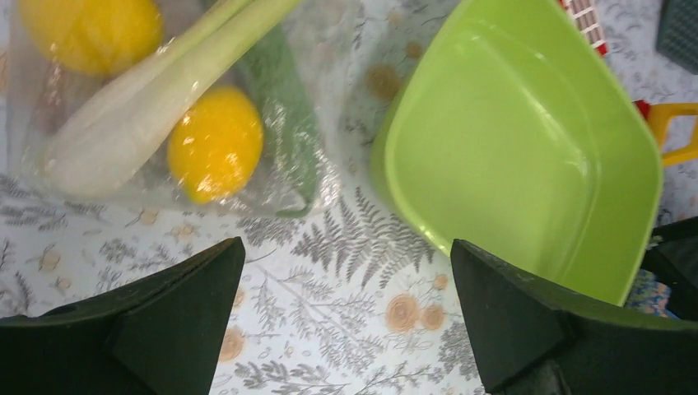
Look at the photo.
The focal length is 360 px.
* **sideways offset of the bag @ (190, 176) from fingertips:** left: 106 mm
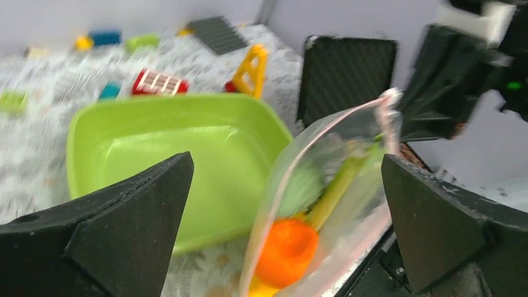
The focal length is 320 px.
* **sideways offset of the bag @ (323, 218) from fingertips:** right: 34 mm
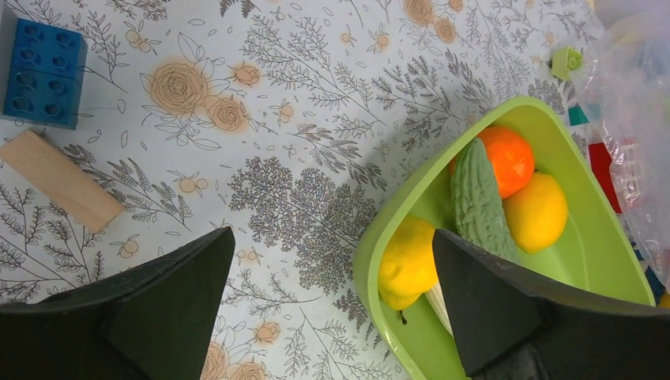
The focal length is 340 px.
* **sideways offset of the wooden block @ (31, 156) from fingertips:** left: 196 mm
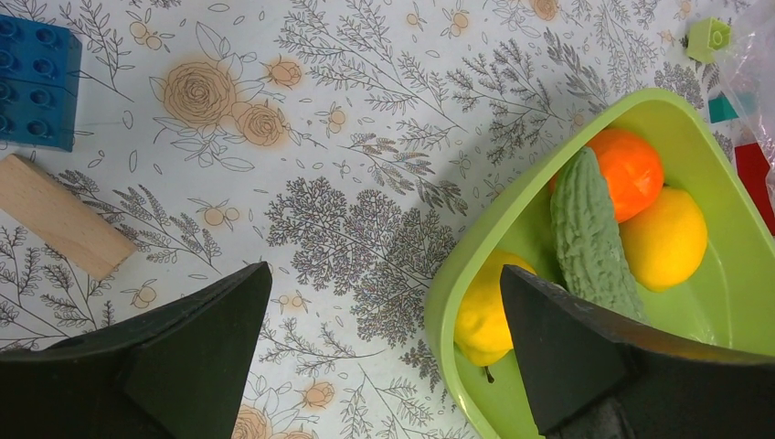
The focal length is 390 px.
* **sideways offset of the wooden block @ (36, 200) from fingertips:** left: 185 mm
